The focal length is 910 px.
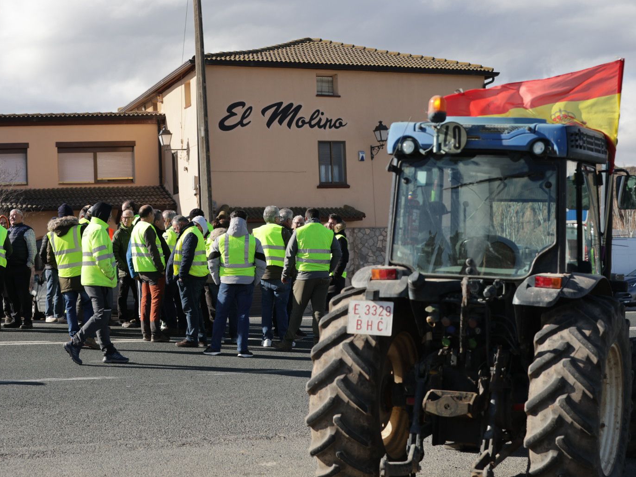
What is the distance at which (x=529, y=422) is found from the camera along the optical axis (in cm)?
484

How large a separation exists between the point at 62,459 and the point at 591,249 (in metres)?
3.98

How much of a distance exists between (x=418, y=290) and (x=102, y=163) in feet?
96.7

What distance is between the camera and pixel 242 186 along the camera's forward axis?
31139 millimetres

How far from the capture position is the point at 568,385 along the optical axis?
4.76m

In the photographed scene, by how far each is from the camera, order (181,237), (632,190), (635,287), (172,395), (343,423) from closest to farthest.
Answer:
1. (343,423)
2. (632,190)
3. (172,395)
4. (181,237)
5. (635,287)

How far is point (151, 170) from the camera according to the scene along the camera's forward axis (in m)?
34.0

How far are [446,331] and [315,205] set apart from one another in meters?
27.1

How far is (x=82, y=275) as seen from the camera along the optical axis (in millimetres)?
10828

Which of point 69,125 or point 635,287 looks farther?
point 69,125

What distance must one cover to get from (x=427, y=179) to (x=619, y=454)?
2.07m

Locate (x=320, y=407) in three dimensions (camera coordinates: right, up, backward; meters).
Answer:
(0.01, -0.96, -5.13)

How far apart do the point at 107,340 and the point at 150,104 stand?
28524mm

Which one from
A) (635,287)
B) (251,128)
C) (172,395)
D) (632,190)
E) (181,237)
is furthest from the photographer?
(251,128)

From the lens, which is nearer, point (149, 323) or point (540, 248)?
point (540, 248)

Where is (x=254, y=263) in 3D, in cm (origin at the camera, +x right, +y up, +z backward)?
(-82, -33, -1175)

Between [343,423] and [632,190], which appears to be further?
[632,190]

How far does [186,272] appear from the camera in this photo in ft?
41.2

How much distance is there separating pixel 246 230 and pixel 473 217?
645 centimetres

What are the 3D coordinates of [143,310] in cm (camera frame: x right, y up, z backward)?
(-253, -104, -1306)

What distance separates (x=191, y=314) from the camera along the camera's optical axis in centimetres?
1263

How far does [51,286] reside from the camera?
15822 millimetres

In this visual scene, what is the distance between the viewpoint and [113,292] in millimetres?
17753
